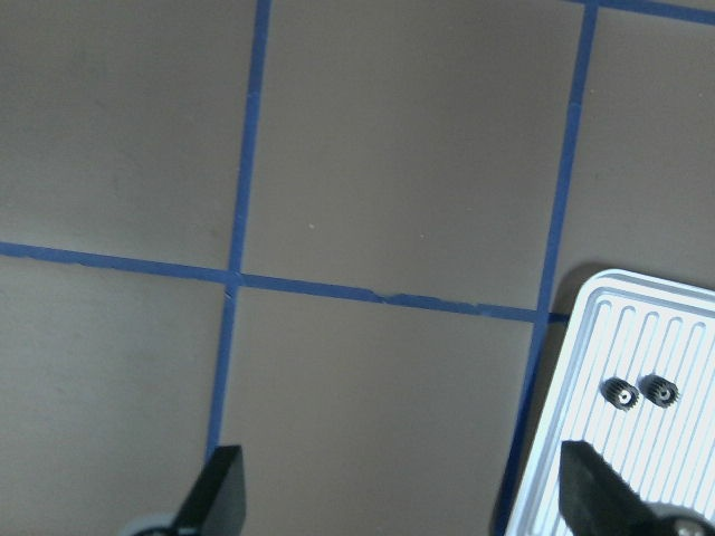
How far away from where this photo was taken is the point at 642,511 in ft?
0.36

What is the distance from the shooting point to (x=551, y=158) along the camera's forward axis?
39.3cm

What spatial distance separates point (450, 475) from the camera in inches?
16.52

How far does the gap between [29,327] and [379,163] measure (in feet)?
0.96

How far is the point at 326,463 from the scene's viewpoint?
16.32 inches

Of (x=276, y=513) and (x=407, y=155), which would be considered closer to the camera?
(x=407, y=155)

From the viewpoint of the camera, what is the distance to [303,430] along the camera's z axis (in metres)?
0.41

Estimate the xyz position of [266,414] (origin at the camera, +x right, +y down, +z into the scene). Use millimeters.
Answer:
(-73, 115, 408)

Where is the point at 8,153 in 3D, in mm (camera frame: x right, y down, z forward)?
(-257, -84, 378)

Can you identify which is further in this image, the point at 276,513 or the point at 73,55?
the point at 276,513

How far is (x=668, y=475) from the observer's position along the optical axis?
0.42 metres

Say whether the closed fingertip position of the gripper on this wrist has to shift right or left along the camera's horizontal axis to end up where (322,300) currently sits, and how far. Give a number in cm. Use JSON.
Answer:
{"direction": "left", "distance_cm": 4.1}

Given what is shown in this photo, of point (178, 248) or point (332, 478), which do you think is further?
point (332, 478)

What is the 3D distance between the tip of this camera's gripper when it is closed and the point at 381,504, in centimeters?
29.3

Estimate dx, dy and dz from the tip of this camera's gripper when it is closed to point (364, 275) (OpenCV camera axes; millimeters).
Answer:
(-8, -52, 237)

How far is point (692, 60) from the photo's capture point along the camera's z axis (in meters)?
0.39

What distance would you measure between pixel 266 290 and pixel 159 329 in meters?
0.09

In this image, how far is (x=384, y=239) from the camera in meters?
0.40

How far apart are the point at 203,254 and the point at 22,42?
19.7 centimetres

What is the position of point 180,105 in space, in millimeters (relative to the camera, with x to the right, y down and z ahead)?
(-130, -118, 378)

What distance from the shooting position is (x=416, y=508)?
0.42 metres

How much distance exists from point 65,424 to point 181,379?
9.8cm

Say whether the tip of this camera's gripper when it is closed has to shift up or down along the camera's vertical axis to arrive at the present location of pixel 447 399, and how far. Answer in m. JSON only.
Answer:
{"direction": "down", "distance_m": 0.046}

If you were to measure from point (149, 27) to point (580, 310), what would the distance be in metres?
0.38

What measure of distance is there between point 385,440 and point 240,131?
26.3 cm
